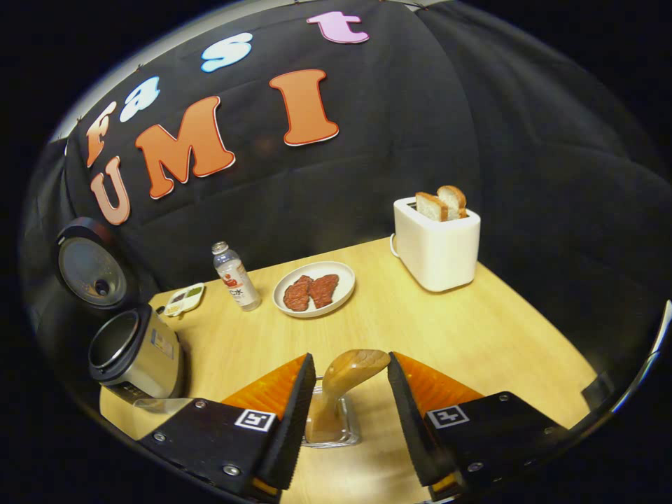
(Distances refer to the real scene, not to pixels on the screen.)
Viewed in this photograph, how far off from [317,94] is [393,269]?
0.610m

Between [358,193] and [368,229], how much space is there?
0.465 feet

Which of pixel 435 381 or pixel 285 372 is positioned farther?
pixel 285 372

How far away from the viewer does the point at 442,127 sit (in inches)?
22.23

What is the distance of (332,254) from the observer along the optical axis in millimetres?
700

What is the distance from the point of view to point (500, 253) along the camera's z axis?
633 millimetres

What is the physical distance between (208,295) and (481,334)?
29.54 inches

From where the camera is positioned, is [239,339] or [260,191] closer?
[239,339]

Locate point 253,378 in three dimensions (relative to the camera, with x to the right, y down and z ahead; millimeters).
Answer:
(-147, 248, 314)

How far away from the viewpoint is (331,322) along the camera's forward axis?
1.374 feet

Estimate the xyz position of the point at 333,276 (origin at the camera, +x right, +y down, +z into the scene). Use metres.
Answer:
(-0.006, 0.068, 0.553)

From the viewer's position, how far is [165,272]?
0.739 m

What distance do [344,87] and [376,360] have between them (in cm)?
73.2

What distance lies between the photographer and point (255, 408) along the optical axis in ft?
0.242

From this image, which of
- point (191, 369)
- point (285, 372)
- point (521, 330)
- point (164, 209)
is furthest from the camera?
point (164, 209)

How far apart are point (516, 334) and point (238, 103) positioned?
0.912 meters

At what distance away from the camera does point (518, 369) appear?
19.2cm

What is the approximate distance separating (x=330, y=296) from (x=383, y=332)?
16.1 cm

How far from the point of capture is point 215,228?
67.6 centimetres

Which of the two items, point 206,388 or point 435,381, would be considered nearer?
point 435,381

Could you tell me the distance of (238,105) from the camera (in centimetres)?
48.4

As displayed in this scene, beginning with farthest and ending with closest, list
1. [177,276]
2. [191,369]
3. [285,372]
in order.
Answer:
[177,276] > [191,369] > [285,372]

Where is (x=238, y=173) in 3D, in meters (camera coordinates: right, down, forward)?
(-0.300, -0.270, 0.601)
